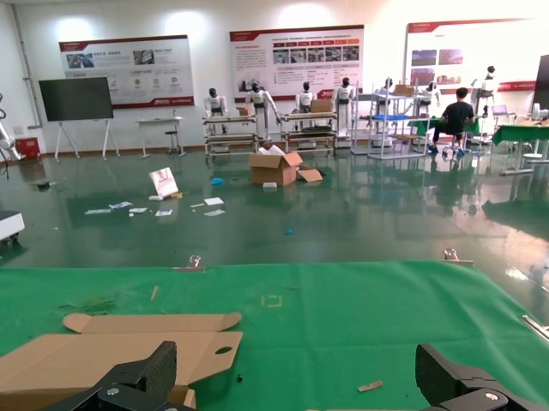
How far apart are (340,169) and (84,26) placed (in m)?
5.63

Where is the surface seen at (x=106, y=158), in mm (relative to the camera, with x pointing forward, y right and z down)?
(6856, -3478, -1003)

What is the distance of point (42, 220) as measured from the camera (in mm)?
3427

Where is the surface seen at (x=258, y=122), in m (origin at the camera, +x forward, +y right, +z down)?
(6.957, -0.367, -1.756)

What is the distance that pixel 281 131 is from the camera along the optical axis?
6.67 metres

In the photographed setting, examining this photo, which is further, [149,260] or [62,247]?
[62,247]

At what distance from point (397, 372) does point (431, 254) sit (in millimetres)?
2476

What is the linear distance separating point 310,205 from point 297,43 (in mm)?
4464

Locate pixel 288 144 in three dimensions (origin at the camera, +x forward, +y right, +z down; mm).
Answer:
(6825, 249, -1286)

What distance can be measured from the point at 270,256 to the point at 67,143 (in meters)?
6.37

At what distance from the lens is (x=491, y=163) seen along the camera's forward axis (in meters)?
5.79

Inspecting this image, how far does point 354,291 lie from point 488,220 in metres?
3.34

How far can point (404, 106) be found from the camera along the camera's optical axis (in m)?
6.42

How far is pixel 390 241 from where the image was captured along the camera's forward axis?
2.92 meters

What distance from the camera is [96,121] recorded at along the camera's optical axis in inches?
272.56

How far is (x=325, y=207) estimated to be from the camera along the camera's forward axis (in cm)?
373.8

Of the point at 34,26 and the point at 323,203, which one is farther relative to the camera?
the point at 34,26

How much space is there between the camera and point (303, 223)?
129.81 inches

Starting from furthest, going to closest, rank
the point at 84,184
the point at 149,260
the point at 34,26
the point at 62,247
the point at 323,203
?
the point at 34,26 > the point at 84,184 > the point at 323,203 > the point at 62,247 > the point at 149,260

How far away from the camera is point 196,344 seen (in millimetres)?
503

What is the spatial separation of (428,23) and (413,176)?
352.4 centimetres

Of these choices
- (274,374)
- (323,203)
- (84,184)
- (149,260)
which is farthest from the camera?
(84,184)

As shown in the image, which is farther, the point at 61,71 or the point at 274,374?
the point at 61,71
